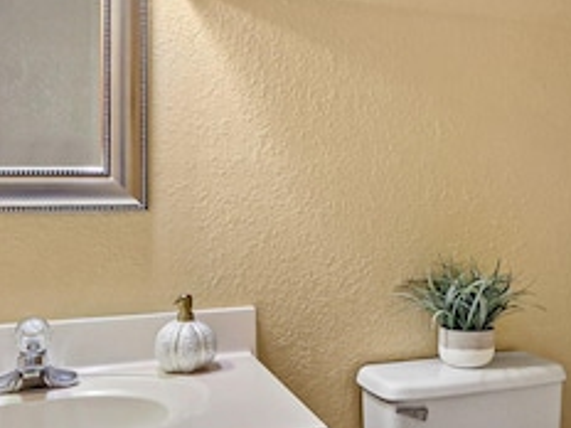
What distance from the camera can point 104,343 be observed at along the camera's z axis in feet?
5.05

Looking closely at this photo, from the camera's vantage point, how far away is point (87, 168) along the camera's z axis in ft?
5.04

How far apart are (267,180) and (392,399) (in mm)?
544

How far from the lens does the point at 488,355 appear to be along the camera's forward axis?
5.26 ft

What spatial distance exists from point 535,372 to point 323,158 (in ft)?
2.24

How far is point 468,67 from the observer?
172cm

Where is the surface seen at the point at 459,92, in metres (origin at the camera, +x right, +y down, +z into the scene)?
(0.43, -0.30, 1.72)

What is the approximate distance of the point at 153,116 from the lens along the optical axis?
1.56 metres

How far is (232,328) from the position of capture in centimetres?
159

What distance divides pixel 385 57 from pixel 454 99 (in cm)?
20

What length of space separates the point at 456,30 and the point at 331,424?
982mm

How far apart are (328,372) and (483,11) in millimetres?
942

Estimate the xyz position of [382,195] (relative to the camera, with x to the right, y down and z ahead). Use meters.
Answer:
(0.24, -0.04, 1.69)

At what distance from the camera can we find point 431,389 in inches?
59.8

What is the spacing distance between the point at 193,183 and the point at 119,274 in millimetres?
237

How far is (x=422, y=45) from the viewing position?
1.69 metres

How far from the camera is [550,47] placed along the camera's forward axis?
176 centimetres

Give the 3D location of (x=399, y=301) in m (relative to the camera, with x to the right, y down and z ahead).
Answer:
(0.28, 0.21, 1.72)
